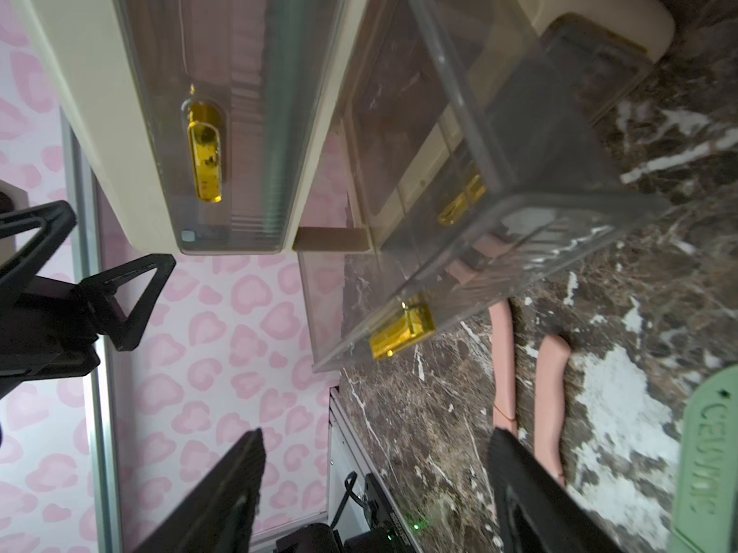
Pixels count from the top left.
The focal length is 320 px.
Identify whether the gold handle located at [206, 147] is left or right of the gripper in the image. left
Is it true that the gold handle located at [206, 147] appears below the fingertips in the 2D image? no
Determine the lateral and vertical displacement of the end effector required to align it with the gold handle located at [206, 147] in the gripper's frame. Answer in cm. left by 7.3, up by 6.9
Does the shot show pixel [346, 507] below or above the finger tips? below
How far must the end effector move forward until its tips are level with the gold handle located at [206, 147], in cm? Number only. 8.2
